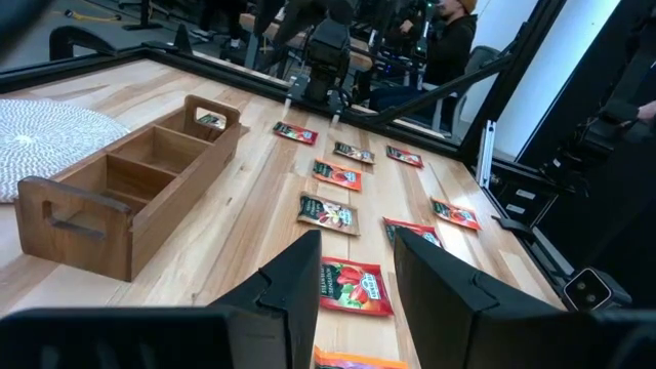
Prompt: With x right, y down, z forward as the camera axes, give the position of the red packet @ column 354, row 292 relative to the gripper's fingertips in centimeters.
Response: 1.2, 7.7, 19.4

